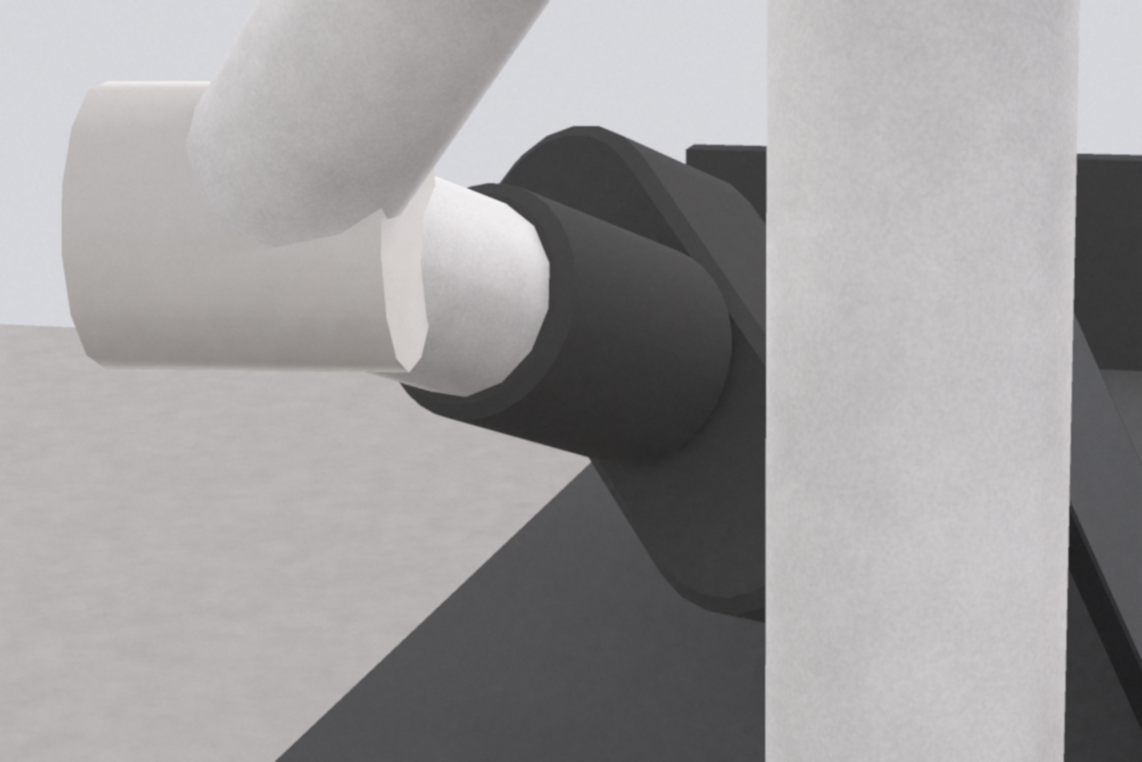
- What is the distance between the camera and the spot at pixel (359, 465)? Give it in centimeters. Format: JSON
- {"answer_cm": 456.5}
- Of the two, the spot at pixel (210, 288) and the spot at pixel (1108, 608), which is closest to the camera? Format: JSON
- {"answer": "spot at pixel (210, 288)"}
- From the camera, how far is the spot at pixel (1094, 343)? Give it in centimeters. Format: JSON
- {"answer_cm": 150.4}
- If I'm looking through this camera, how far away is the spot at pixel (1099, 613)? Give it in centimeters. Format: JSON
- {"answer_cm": 88.3}
